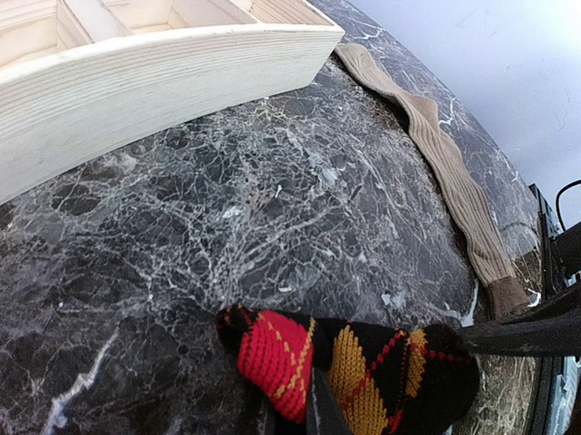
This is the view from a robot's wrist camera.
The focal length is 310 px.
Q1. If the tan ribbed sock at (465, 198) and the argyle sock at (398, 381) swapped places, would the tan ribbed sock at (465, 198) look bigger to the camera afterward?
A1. Yes

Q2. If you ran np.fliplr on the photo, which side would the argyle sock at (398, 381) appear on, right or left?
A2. Left

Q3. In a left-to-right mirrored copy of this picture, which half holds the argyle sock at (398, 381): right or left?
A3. Left

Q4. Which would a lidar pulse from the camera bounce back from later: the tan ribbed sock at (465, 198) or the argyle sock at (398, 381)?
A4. The tan ribbed sock

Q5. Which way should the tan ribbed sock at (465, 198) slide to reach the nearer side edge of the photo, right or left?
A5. Right

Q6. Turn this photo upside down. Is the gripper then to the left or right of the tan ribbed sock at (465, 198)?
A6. Right

